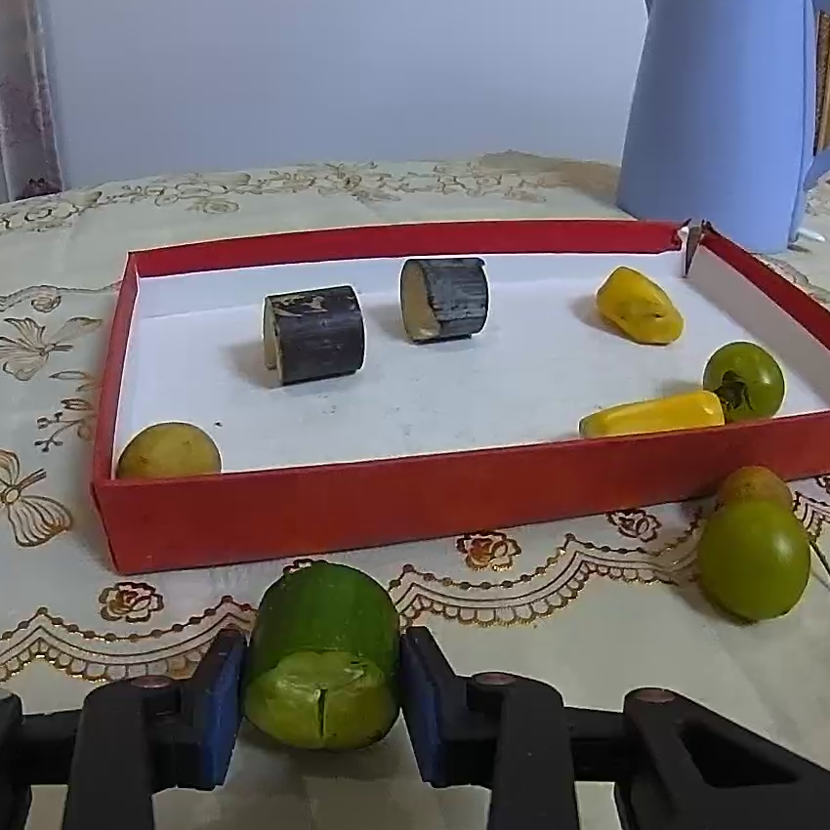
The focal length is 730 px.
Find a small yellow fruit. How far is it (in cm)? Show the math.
Position in the image: (168, 450)
Edge pixels: (123, 450), (217, 450)
Apparent size = 217 - 123 = 94 px
Real size: about 2.9 cm
Distance from the camera = focal length * real size / apparent size = 730 * 2.9 / 94 = 22.5 cm
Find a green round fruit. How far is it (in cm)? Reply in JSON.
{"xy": [743, 375], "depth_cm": 25.1}
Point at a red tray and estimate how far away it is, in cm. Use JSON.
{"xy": [287, 512], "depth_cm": 20.2}
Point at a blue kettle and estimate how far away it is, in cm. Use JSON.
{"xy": [721, 128], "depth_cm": 43.1}
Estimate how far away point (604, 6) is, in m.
0.944
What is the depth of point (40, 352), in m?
0.327
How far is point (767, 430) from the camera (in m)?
0.213
